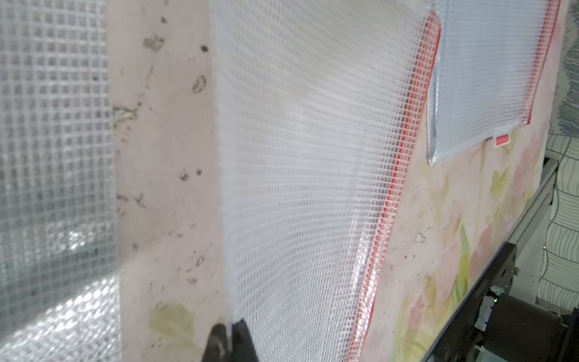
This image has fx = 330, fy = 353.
If I'm looking through this camera, how far away is the document bag near [306, 174]? 15.3 cm
If I'm looking through this camera, how far away is the surface at [65, 28]? 7.7 cm
If I'm looking through this camera, how far away is the surface at [161, 241]? 11.5 cm
If I'm looking through this camera, how far away is the surface at [352, 75]? 16.4 cm
If I'm looking through this camera, how far away is the surface at [460, 75]? 25.4 cm
If I'm looking through this camera, how far away is the surface at [495, 340]? 40.9 cm
Tell me which of the surface at [23, 150] and the surface at [327, 341] sits nearer to the lens. the surface at [23, 150]
